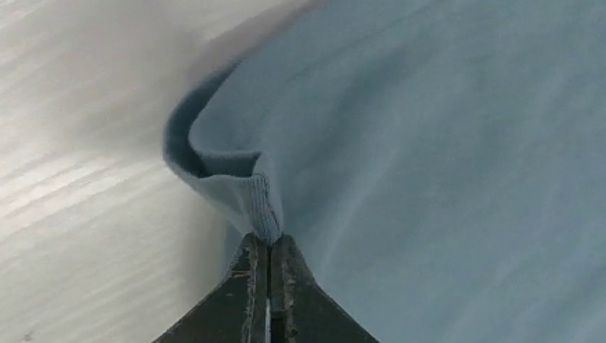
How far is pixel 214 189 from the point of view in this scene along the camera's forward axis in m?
0.16

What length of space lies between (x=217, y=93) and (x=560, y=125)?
121 millimetres

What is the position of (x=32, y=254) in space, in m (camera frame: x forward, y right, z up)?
(0.168, -0.078, -0.024)

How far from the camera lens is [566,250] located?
0.24 m

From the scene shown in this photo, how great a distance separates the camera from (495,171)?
0.21 metres

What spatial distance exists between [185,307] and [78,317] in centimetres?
3.4

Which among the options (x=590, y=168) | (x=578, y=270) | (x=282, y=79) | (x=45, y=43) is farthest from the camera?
(x=578, y=270)

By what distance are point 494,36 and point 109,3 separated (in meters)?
0.11

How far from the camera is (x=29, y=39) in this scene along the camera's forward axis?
0.14 metres

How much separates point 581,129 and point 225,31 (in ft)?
0.43

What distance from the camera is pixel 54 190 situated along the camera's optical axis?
16.1 centimetres

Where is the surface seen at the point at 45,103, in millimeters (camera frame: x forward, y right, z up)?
(149, -66, 17)

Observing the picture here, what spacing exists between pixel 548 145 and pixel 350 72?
0.272ft

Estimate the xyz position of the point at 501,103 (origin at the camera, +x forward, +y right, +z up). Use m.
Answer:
(0.197, 0.064, 0.022)

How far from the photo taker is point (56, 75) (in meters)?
0.15

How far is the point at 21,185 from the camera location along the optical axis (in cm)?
15.7

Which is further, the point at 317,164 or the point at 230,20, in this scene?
the point at 317,164

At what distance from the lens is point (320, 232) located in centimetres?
19.5

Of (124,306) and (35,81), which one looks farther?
(124,306)

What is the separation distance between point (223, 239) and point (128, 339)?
0.05 meters

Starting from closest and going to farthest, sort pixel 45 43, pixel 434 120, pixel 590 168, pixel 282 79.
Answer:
pixel 45 43, pixel 282 79, pixel 434 120, pixel 590 168

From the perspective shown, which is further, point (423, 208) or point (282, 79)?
point (423, 208)

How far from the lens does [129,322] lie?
0.19 metres
